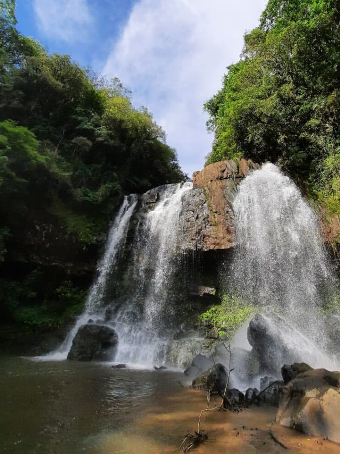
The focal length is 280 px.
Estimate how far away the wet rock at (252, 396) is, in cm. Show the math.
Edge pixels: (250, 387), (250, 404)
Actual span ≈ 32.7 cm
Span in the image = 404 − 387 = 17 px
Distance from the camera = focal length × actual span / span in the image = 280 × 32.7 / 17 = 538.6 cm
